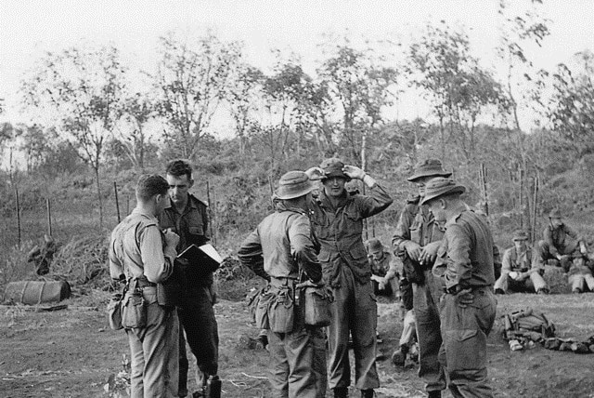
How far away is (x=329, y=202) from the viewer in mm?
5941

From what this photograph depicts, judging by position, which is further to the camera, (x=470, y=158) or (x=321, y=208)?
(x=470, y=158)

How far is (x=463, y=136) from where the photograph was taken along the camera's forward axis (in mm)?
16828

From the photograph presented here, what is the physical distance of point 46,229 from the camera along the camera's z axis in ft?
60.3

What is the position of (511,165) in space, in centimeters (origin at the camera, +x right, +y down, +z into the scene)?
(581, -89, 1798)

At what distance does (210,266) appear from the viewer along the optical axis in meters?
5.27

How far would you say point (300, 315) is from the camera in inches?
191

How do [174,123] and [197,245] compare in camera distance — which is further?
[174,123]

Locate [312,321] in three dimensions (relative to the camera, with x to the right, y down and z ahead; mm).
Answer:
(111, 883, 4812)

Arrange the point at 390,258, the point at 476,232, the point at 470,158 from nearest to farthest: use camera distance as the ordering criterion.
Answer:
the point at 476,232
the point at 390,258
the point at 470,158

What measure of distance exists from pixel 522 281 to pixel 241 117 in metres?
9.97

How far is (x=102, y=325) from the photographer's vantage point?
9930mm

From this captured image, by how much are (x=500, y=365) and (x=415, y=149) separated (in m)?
11.2

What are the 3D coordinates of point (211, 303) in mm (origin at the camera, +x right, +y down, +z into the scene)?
(-749, 911, 5805)

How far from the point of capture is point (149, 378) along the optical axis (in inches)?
189

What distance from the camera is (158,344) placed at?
481cm

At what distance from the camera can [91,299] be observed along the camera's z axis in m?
11.9

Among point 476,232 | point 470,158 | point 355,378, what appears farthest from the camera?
point 470,158

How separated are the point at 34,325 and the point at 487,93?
11.2 meters

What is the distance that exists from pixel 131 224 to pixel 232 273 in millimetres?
8325

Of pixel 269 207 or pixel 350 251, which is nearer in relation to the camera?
pixel 350 251

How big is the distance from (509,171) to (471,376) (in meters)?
14.3

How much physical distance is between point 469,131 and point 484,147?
0.94 meters
